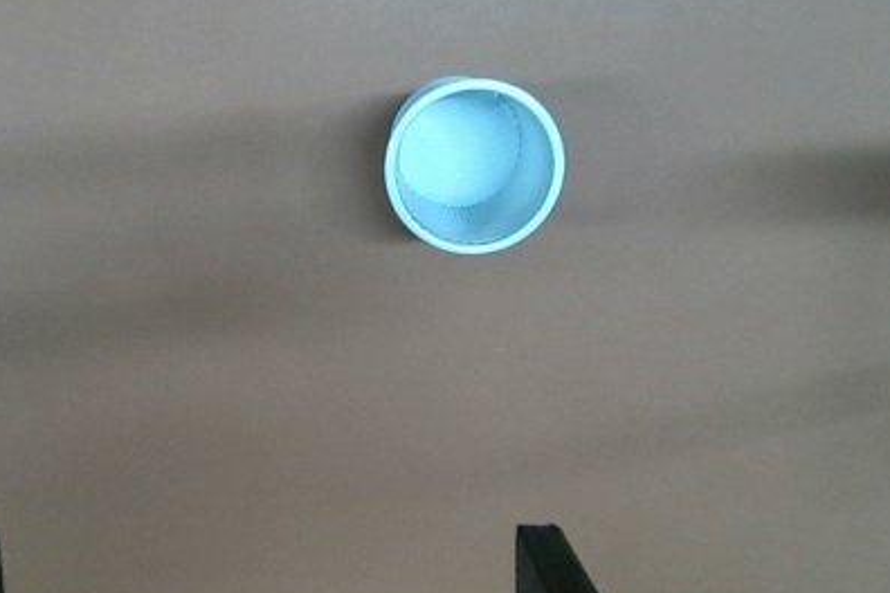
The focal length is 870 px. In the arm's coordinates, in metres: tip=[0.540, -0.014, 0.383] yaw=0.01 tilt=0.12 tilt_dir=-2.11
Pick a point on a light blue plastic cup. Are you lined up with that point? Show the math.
Light blue plastic cup: at (473, 162)
Spot straight below the gripper: (332, 187)
Error right in the image ≈ 0.085 m
Error up in the image ≈ 0.016 m
Image right, in the arm's axes = (cos(yaw), sin(yaw)) = (cos(0.01), sin(0.01)) = (1.000, 0.010)
Image up, in the arm's axes = (-sin(yaw), cos(yaw)) = (-0.010, 1.000)
Move = error right × image right + error up × image up = 0.085 × (1.000, 0.010) + 0.016 × (-0.010, 1.000) = (0.085, 0.017) m
New position = tip + move = (0.540, -0.014) + (0.085, 0.017) = (0.625, 0.003) m
Length of the move = √(0.085² + 0.017²) = 0.087 m
Lined up (within 0.02 m)? 0.087 ≥ 0.02, so no
